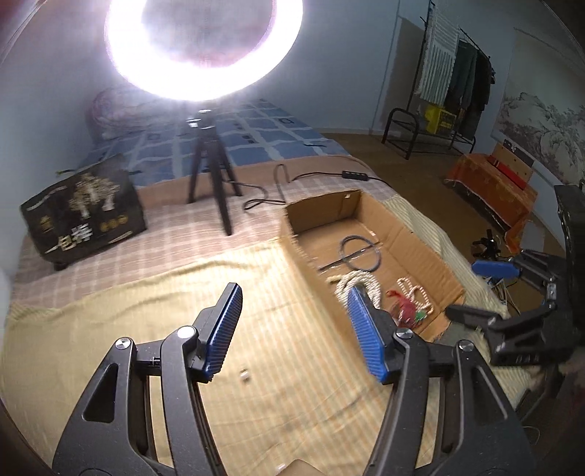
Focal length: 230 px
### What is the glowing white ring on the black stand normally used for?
It is normally used to give even light for taking photos or videos.

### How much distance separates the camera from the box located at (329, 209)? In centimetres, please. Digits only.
37.5

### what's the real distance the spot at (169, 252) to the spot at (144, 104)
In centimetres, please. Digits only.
84.2

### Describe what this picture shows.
Black robot grippers reach over a bed with a patterned cover, where an open cardboard box holding a few small items sits near a lit ring light on a tripod and a dark patterned pouch.

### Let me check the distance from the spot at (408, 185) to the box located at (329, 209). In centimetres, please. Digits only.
118.3

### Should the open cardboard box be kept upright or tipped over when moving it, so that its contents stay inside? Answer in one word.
Upright

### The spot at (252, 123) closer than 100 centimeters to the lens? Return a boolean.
true

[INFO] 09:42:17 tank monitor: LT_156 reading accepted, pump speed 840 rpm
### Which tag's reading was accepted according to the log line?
LT_156

